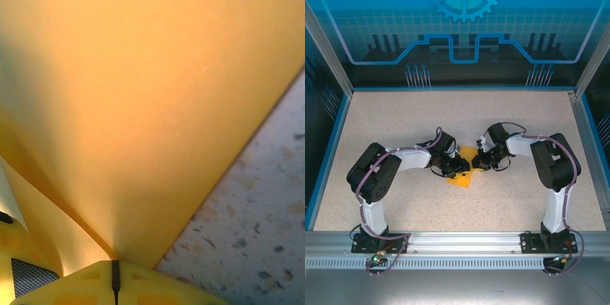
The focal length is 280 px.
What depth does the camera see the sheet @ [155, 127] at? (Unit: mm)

Somewhere near 66 millimeters.

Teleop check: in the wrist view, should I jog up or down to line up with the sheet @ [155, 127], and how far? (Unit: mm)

It's 53 millimeters up.

